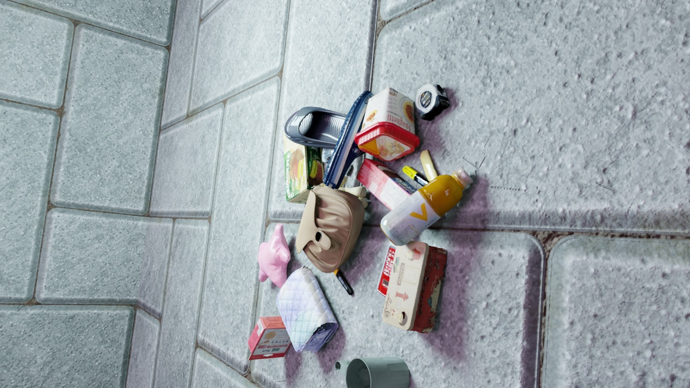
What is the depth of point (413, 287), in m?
0.922
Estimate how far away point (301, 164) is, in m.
1.366
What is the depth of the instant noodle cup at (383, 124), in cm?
107.5
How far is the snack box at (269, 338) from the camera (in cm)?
135.3
